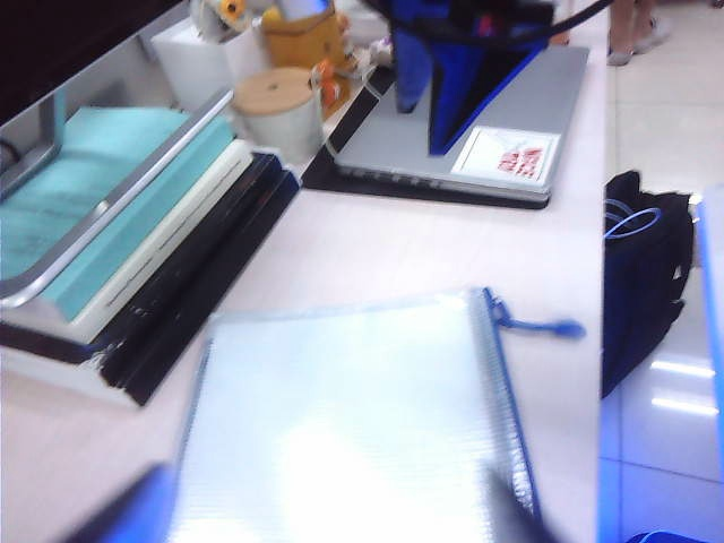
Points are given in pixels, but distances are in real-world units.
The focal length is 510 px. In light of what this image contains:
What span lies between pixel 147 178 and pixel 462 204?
291 millimetres

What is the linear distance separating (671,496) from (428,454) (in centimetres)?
91.5

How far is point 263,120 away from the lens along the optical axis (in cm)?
55.5

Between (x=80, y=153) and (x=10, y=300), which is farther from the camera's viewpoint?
(x=80, y=153)

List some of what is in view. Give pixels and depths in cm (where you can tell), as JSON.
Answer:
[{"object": "closed laptop", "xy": [475, 136]}, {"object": "file bag", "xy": [352, 424], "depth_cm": 35.6}, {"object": "black backpack", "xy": [645, 273], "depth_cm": 98.6}]

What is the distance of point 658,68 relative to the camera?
2.362m

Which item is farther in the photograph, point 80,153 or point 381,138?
point 381,138

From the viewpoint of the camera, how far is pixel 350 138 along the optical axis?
1.943 feet

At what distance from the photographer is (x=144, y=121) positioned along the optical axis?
20.32 inches

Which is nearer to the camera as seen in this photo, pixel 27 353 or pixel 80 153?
pixel 27 353

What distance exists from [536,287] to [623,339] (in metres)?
0.736

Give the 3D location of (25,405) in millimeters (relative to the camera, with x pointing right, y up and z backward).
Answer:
(-271, -104, -403)

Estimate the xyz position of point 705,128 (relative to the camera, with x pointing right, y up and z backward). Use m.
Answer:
(1.286, 0.558, -1.986)

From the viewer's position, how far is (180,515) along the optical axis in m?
0.327

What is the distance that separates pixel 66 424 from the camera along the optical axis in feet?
1.268

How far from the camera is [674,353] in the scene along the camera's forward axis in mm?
1217

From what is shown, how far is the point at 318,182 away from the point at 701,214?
38.4 cm

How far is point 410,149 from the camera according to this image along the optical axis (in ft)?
1.812
